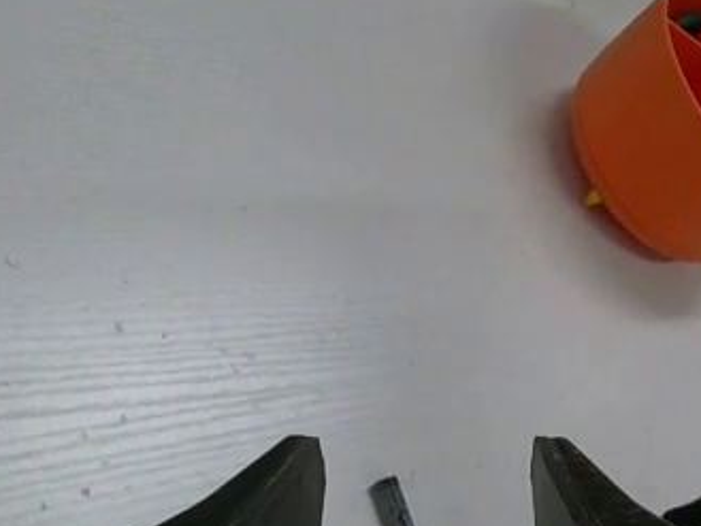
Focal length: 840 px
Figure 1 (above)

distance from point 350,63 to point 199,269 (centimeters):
16
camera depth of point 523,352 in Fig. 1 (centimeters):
40
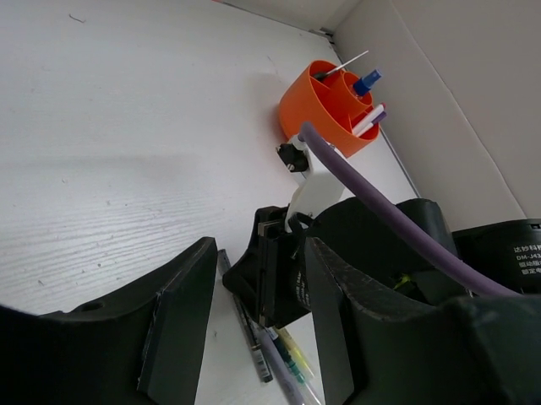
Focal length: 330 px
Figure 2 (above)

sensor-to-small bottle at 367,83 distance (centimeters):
46
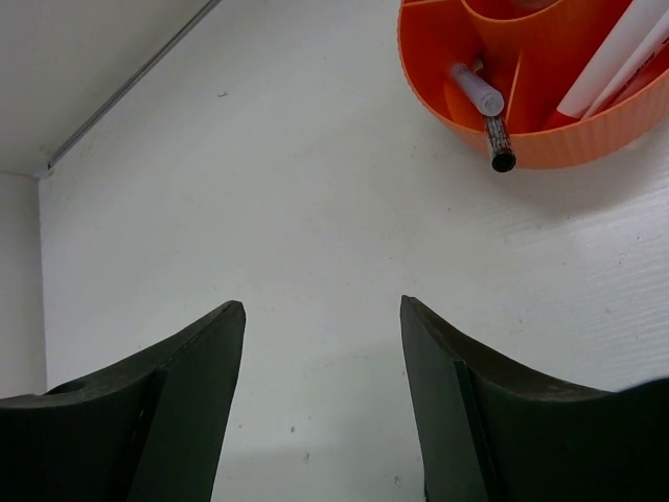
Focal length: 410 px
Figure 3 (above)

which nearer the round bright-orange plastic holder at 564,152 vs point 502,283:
round bright-orange plastic holder at 564,152
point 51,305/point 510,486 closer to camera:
point 510,486
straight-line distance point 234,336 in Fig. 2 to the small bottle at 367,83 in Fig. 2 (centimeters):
37
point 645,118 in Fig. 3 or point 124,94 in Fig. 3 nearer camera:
point 645,118 in Fig. 3
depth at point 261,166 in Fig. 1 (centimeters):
38
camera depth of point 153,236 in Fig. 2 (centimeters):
33
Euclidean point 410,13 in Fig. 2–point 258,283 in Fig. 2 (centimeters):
75
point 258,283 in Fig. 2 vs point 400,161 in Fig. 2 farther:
point 400,161 in Fig. 2
